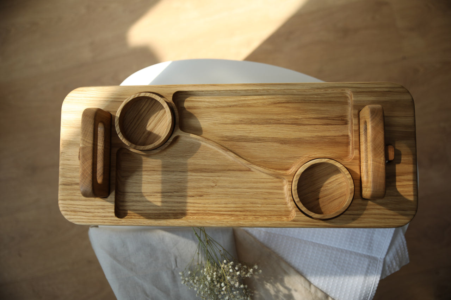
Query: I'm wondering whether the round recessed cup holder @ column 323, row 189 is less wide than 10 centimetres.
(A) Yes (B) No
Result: (A)
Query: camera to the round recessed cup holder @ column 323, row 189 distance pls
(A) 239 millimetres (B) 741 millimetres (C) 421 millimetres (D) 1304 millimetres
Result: (C)
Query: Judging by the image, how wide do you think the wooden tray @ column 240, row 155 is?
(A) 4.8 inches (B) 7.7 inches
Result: (B)
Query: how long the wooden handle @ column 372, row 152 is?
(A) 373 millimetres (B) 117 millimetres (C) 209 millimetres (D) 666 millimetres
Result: (B)
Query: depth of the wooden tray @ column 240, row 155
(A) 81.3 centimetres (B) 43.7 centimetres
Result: (B)
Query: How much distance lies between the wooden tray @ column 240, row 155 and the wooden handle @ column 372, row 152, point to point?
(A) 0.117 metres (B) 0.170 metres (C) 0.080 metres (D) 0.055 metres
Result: (B)
